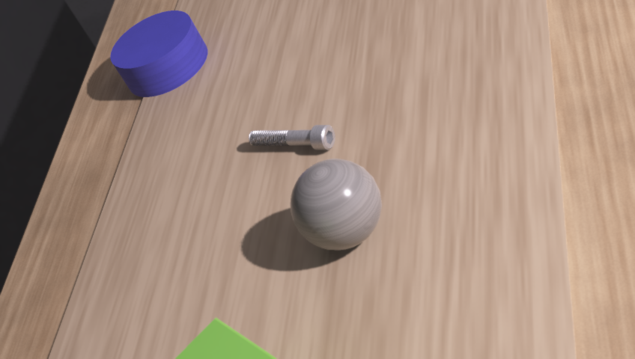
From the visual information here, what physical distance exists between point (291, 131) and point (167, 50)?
0.121 meters

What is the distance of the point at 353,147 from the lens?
503mm

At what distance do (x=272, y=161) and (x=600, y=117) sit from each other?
163 mm

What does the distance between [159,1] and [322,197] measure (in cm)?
32.0

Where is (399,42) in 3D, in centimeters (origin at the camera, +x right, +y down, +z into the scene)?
(4.4, -7.4, 55.2)

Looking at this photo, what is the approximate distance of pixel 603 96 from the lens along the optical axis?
0.464 metres

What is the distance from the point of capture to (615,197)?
418 mm

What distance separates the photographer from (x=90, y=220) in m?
0.548

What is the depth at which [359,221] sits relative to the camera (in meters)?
0.430

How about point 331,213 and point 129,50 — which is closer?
point 331,213

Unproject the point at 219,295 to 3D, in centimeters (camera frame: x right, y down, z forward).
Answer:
(-4.4, 5.3, 46.4)

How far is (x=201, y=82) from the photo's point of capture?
1.969 ft

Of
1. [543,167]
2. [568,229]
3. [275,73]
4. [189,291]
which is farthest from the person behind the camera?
[275,73]

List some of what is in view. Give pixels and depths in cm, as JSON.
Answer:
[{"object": "ball", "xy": [335, 204], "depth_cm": 42.7}]

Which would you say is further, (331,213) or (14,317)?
(14,317)

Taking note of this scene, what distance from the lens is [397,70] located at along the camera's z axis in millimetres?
534

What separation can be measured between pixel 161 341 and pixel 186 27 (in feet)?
0.725

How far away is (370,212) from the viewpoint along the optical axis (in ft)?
1.421
